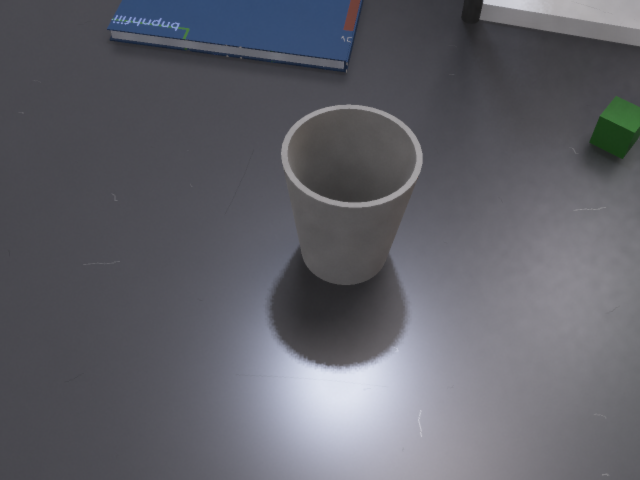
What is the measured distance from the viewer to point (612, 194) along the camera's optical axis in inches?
19.04

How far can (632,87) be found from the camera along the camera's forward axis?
1.780 ft

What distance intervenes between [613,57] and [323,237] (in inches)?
11.23

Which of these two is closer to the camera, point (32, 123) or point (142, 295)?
point (142, 295)

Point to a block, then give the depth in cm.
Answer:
[617, 127], 48.9 cm

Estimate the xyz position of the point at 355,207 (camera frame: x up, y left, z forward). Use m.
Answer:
(0.015, -0.016, 0.372)

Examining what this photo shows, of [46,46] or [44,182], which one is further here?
[46,46]

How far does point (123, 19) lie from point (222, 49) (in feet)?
0.238

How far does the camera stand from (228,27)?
1.821ft

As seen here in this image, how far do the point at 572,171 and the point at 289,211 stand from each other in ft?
0.573

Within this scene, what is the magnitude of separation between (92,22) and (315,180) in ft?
0.786

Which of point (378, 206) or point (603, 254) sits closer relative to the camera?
point (378, 206)

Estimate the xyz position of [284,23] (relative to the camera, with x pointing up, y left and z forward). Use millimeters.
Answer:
(149, 24, 559)

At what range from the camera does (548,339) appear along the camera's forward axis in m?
0.421

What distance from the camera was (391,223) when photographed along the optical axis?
0.398 m

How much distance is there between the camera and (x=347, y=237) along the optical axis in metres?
0.395

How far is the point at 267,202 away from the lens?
47.3 cm

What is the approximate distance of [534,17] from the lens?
0.571 meters
